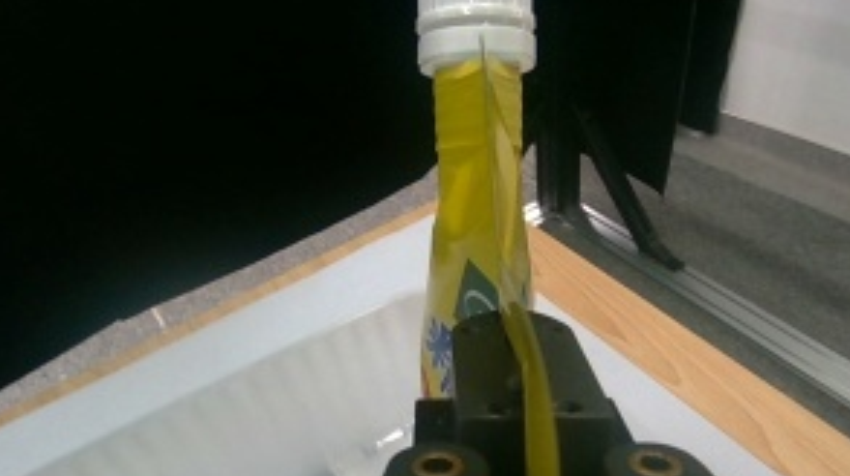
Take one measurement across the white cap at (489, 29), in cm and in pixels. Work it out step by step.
Actual size ≈ 2.2 cm
Edge pixels: (416, 29), (535, 29)
Apparent size = 535 - 416 = 119 px
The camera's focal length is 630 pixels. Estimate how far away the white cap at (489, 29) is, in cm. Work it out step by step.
Depth = focal length × actual size / apparent size = 630 × 2.2 / 119 = 11.6 cm
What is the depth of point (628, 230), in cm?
147.5
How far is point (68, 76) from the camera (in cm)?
100.0
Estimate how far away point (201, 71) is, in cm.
111.1
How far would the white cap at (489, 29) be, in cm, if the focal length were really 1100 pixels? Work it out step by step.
Depth = focal length × actual size / apparent size = 1100 × 2.2 / 119 = 20.3 cm
